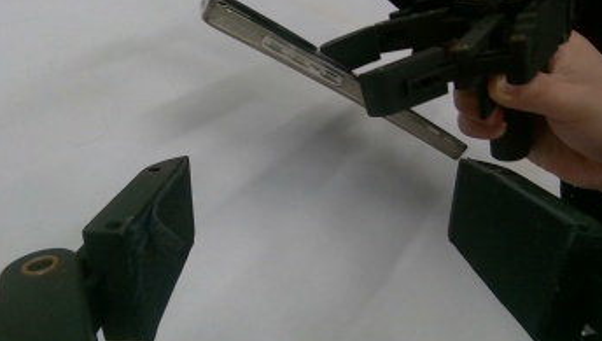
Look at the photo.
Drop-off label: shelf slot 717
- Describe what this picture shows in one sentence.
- A hand holds a dark gripping tool that is pinching a thin phone-like object above a pale surface, seen between two dark gripper jaws.
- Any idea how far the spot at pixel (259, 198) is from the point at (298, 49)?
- Approx. 0.100 m
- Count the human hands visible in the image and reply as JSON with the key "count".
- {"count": 1}
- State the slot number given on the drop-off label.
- Slot 717
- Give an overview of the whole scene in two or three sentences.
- Two dark gripper jaws reach in from the lower left and lower right over a plain whitish surface. At the upper right, a person's hand grips a black tool whose fingers hold a slim, phone-like item at a slant. Soft shadows fall across the surface below.
